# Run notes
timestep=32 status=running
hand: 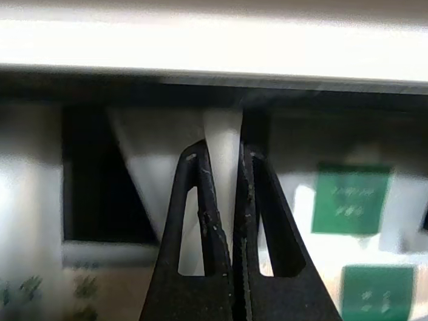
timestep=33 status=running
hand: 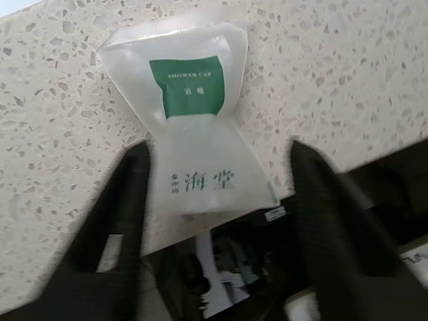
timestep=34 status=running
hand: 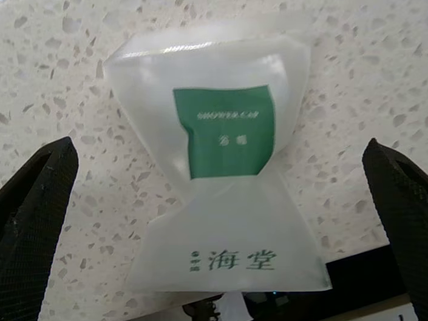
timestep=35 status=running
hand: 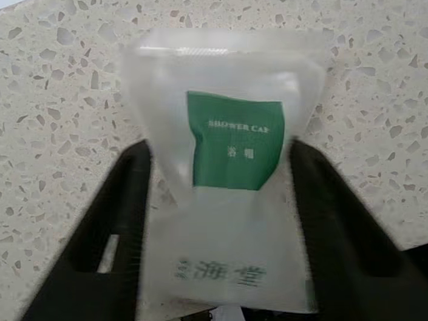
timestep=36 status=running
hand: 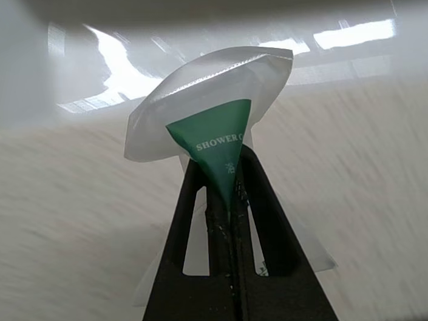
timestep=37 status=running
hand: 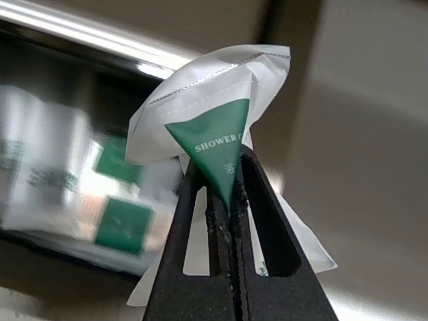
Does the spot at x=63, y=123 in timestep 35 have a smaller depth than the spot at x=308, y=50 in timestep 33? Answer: yes
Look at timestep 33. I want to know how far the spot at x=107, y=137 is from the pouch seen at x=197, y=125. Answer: 0.057 metres
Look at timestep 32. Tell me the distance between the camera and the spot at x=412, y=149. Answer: 0.154 metres
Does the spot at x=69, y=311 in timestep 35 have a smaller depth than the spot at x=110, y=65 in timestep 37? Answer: yes
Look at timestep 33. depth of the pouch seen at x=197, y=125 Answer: 0.149 metres
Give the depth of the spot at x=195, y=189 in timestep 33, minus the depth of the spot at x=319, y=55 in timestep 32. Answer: 0.060 metres
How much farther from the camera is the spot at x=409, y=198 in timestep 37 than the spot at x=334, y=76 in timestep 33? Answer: 0.248 metres
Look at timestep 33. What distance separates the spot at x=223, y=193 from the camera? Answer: 0.161 metres
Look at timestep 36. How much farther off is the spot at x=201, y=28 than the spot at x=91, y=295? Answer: 0.140 metres
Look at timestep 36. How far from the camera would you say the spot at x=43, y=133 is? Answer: 0.192 metres
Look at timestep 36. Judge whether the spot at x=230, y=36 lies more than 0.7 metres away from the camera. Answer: no
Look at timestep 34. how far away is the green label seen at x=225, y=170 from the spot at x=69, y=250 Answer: 0.080 metres
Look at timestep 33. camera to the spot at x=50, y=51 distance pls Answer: 0.177 metres
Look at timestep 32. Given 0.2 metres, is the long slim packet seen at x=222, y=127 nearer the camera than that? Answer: yes
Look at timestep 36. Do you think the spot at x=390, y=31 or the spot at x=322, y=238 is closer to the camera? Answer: the spot at x=322, y=238
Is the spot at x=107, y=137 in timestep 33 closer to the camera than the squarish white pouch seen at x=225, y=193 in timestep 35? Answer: no
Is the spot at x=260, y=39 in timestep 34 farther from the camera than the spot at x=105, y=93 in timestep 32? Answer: yes
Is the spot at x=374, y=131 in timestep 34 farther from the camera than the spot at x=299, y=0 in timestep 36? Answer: no
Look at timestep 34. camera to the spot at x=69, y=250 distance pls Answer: 0.150 metres
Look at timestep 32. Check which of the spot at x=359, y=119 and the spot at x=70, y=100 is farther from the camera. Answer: the spot at x=359, y=119
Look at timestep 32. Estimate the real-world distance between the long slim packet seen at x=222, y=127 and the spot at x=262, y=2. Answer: 0.039 metres
